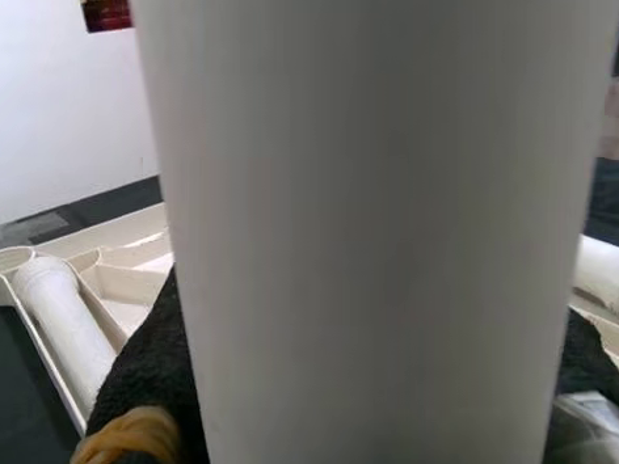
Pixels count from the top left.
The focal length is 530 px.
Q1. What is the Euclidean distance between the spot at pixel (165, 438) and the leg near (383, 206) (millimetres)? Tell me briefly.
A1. Around 37 mm, point to point.

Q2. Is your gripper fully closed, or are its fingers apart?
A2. Its fingers are apart

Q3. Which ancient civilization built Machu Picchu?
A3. The Inca

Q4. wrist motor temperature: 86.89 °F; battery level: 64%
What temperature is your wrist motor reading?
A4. My wrist motor is reading 86.89 °F.

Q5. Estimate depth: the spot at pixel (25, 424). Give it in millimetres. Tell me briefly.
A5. 358 mm.

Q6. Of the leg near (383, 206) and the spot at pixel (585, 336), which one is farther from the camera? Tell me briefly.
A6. The spot at pixel (585, 336), by depth.

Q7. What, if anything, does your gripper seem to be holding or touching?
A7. It seems to be holding a large, smooth white cylinder.

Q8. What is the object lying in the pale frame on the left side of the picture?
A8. A white tube-like piece

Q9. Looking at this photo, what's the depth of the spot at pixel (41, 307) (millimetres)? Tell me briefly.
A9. 423 mm, roughly.

